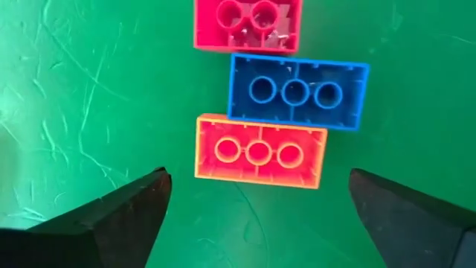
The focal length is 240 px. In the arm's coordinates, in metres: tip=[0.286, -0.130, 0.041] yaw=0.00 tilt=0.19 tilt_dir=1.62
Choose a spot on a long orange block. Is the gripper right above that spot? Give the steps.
Long orange block: at (248, 152)
Spot straight below the gripper: (258, 162)
Error right in the picture: about -0.006 m
Error up in the picture: about 0.005 m
Picture right, in the arm's axes = (cos(yaw), sin(yaw)) = (cos(0.00), sin(0.00)) = (1.000, 0.000)
Picture up, in the arm's axes = (-sin(yaw), cos(yaw)) = (0.000, 1.000)
Move = error right * picture right + error up * picture up = -0.006 * (1.000, 0.000) + 0.005 * (0.000, 1.000) = (-0.006, 0.005) m
Target = tip + move = (0.286, -0.130) + (-0.006, 0.005) = (0.280, -0.125) m
Distance to move = sqrt((-0.006)^2 + 0.005^2) = 0.008 m
Lined up (within 0.02 m)? 0.008 < 0.02, so yes
